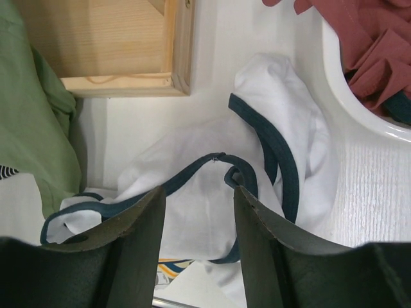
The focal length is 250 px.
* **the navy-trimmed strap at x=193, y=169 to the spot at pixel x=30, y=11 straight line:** 426 mm
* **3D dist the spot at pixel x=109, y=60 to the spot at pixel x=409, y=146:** 386 mm
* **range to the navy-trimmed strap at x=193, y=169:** 247 mm
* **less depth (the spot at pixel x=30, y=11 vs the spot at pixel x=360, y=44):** the spot at pixel x=360, y=44
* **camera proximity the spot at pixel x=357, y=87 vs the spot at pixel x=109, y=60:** the spot at pixel x=357, y=87
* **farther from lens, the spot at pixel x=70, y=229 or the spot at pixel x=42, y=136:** the spot at pixel x=42, y=136
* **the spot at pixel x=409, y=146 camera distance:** 244 mm
